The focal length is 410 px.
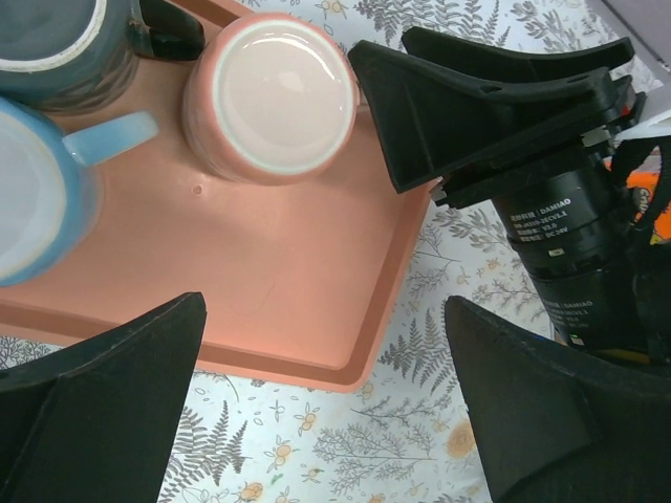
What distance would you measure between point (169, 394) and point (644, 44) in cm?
59.2

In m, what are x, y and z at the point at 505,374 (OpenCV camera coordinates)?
(0.044, 0.029, 0.100)

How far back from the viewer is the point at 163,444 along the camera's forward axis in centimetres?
11.5

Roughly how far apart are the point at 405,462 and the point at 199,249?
0.312 metres

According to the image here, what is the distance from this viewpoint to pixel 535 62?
0.722 ft

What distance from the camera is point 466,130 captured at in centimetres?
19.1

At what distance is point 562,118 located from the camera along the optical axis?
0.157 m

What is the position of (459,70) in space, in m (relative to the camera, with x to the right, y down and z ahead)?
(0.079, -0.111, 0.244)

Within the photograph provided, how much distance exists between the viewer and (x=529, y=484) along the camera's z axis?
0.088 m

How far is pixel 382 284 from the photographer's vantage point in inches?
13.43

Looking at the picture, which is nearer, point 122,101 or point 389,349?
point 122,101

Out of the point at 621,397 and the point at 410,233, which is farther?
the point at 410,233

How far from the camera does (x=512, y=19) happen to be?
0.372m

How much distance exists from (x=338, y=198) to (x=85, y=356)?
0.814 feet

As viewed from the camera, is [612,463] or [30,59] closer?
[612,463]

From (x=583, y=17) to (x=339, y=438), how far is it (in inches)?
18.84

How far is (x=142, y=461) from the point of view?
4.02 inches

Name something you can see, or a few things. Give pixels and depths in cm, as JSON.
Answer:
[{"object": "salmon-pink ceramic mug", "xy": [281, 94], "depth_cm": 19.7}, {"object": "light blue mug", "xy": [33, 189], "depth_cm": 16.4}]
